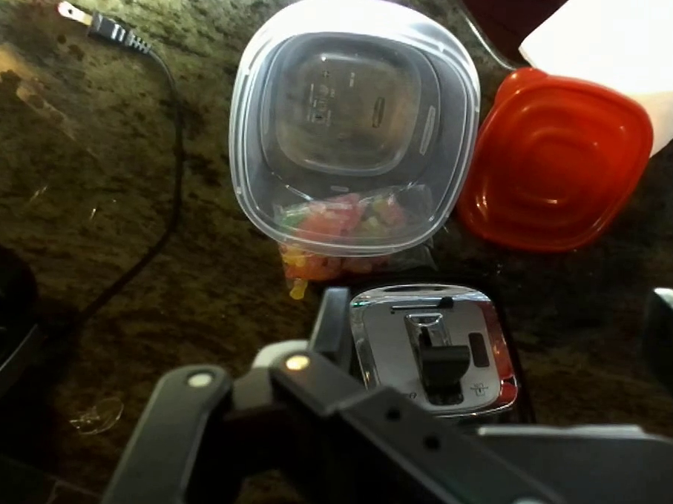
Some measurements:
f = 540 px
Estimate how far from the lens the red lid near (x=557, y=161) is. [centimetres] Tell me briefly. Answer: Seen from the camera, the red lid near (x=557, y=161) lies at a depth of 45.6 cm.
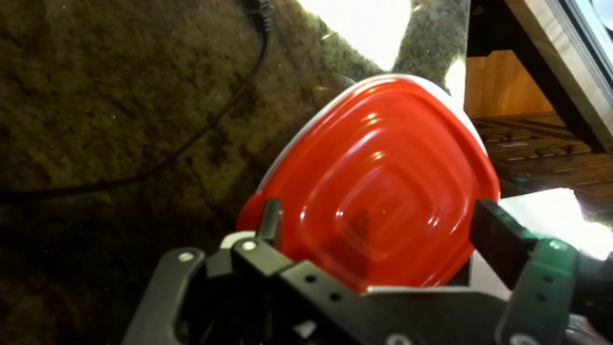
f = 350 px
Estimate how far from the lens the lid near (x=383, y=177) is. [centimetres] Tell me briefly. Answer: Seen from the camera, the lid near (x=383, y=177) lies at a depth of 23.1 cm.
